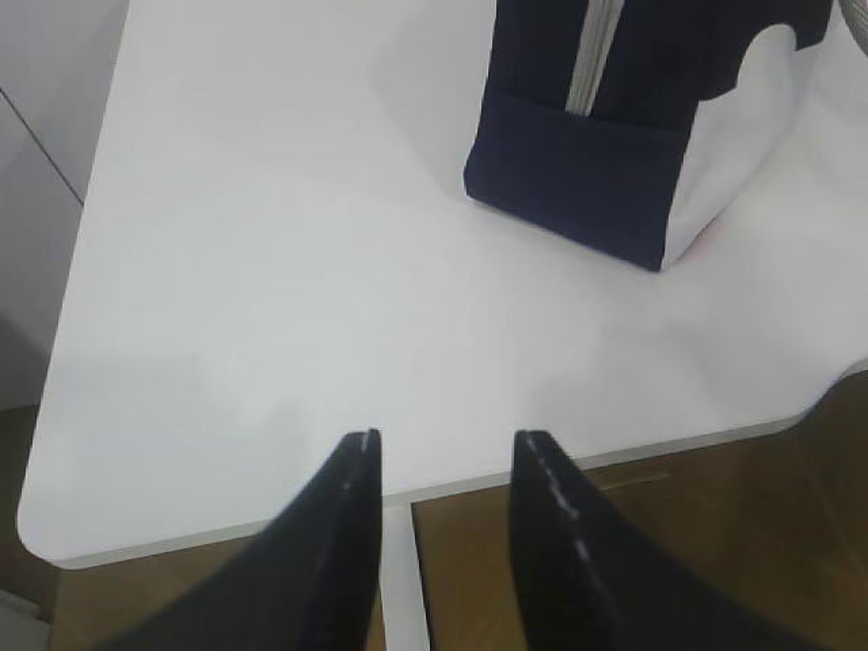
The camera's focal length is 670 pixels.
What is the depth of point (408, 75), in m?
0.526
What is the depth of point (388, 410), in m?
0.357
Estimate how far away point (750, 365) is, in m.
0.354
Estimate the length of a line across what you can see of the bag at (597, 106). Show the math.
Physical span ~ 16.1 cm
Edges: (487, 85), (776, 142)
Apparent span = sqrt((776 - 487)**2 + (142 - 85)**2) = 295 px
